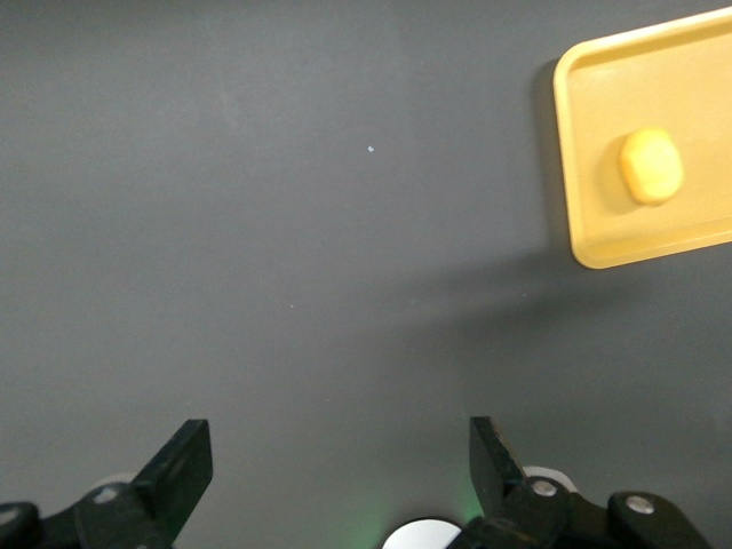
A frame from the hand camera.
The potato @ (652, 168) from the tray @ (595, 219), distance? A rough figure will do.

Approximately 90 mm.

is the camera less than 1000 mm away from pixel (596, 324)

yes

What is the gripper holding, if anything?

Nothing

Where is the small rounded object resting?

It is resting on the yellow tray.

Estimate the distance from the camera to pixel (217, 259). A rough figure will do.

Its depth is about 582 mm.

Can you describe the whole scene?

A plain grey surface fills most of the view, with part of a yellow tray at the upper right holding a rounded yellow object. Two black gripper fingers reach in from the bottom edge, spread apart. A white rounded shape is partly visible at the bottom between them.

